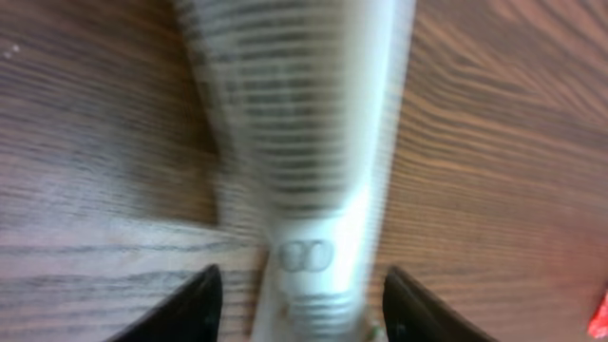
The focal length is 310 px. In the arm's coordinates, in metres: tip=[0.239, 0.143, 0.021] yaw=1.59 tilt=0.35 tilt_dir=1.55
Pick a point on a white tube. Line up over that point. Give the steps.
White tube: pixel (302, 67)
Spot straight below the gripper: (298, 278)
Error right in the picture ≈ 0.005 m
Error up in the picture ≈ 0.062 m
Picture right, in the arm's axes = (cos(yaw), sin(yaw)) = (cos(1.59), sin(1.59)) = (-0.019, 1.000)
Picture up, in the arm's axes = (-sin(yaw), cos(yaw)) = (-1.000, -0.019)
Move = error right × picture right + error up × picture up = 0.005 × (-0.019, 1.000) + 0.062 × (-1.000, -0.019) = (-0.062, 0.004) m
Target = tip + move = (0.239, 0.143) + (-0.062, 0.004) = (0.177, 0.147) m
Length of the move = √((-0.062)² + 0.004²) = 0.062 m
Lined up to begin with (within 0.02 m)? 0.062 ≥ 0.02, so no
